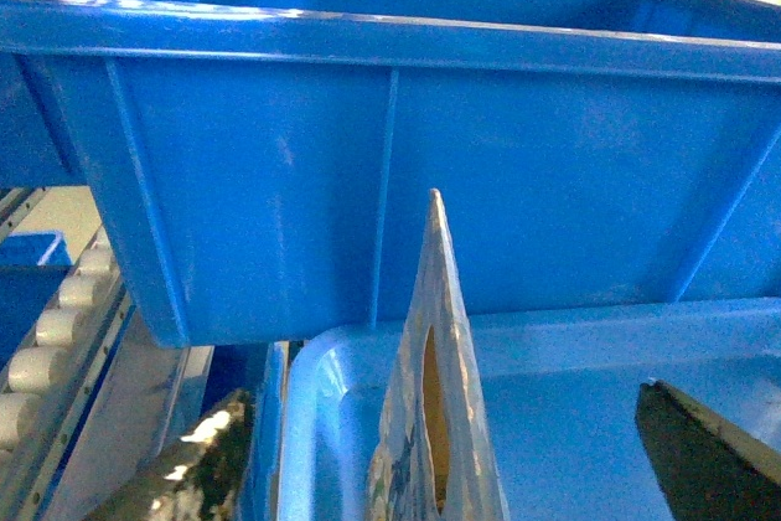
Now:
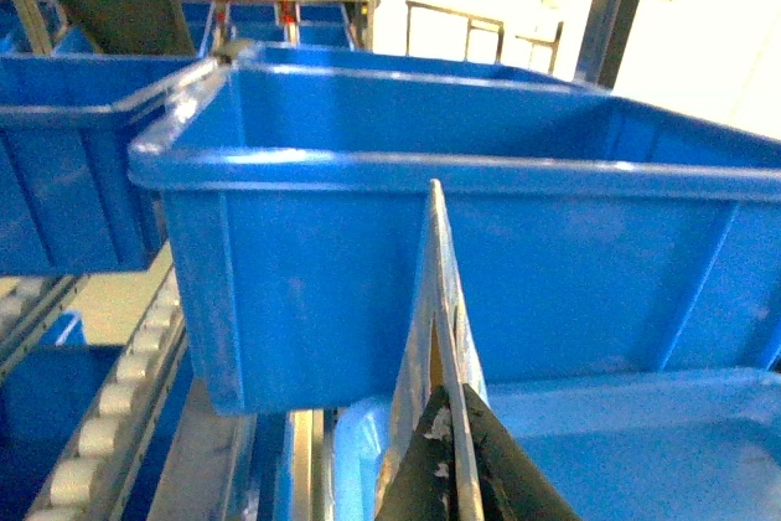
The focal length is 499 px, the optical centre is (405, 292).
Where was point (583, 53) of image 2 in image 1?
out of view
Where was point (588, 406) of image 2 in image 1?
[589, 340]
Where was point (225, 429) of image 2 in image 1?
[165, 364]
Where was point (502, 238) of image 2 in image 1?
[494, 132]
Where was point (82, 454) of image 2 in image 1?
[13, 388]
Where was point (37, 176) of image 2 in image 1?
out of view
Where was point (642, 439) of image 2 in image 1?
[649, 378]
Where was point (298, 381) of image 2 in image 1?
[245, 309]
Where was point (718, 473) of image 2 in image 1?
[733, 417]
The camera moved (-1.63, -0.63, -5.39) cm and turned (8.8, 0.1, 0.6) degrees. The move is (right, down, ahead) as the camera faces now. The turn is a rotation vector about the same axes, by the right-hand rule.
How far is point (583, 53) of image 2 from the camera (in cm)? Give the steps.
In image 1: out of view, so can't triangulate
Estimated depth: about 76.8 cm
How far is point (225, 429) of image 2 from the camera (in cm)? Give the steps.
In image 1: (165, 364)
Lens distortion: small
With the camera's turn undone = (165, 364) rotated by (-8.8, -0.1, -0.6) degrees = (157, 447)
Parallax in x = 157 - 225 = -68 px
Pixels from centre = 157 - 405 = -248 px
Depth = (focal length * move right - pixels from centre * move ahead) / parallax = (499 * (-1.63) - (-248) * (-5.39)) / (-68) = (-813.37 - 1336.72) / (-68) = -2150.09 / (-68) = 31.6 cm
